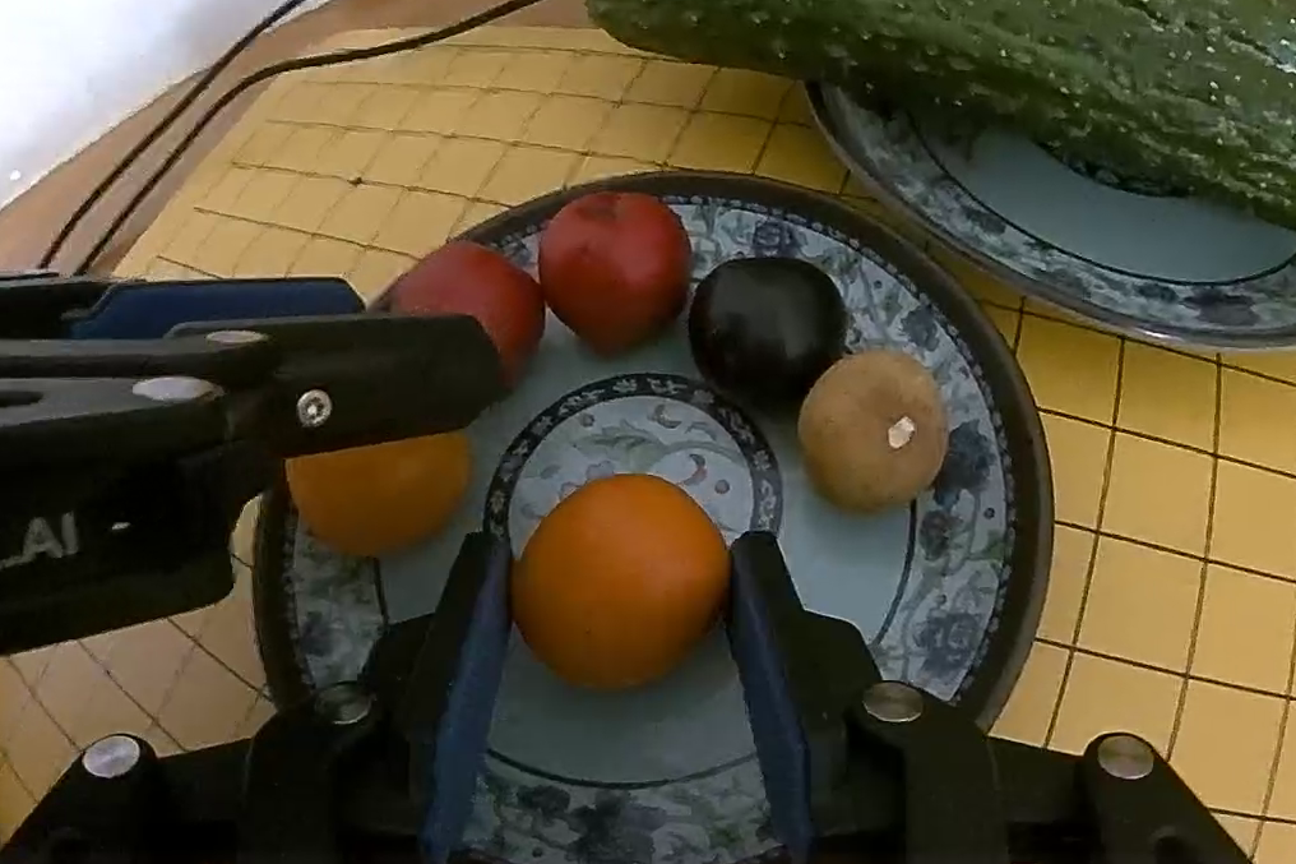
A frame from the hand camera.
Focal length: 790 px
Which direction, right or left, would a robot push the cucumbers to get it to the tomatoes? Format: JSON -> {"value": "left"}
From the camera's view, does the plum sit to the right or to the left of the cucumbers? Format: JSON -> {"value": "left"}
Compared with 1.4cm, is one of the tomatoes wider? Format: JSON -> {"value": true}
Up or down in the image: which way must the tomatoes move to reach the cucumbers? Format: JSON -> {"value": "up"}
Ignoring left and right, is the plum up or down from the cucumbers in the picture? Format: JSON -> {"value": "down"}
